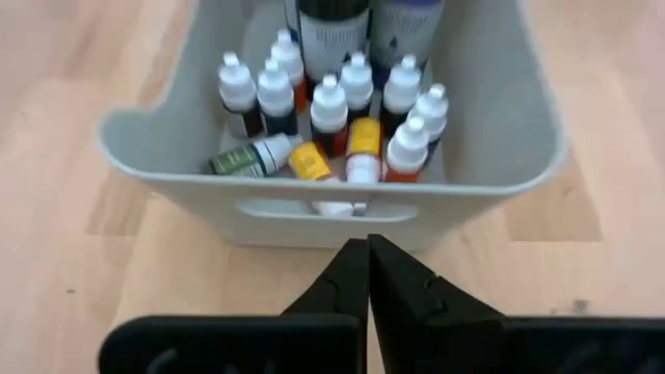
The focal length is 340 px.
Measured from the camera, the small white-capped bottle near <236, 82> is 16.1 cm away.
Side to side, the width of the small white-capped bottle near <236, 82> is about 1.8 cm.
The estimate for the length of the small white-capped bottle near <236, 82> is 4.6 cm.
